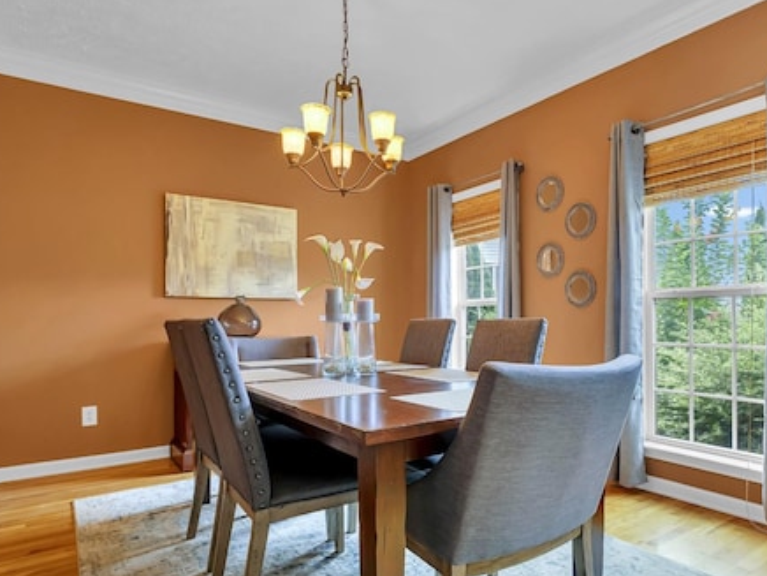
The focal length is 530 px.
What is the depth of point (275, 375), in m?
2.21
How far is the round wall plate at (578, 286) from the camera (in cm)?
321.9
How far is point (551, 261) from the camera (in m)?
3.43
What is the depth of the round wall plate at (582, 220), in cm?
321.7
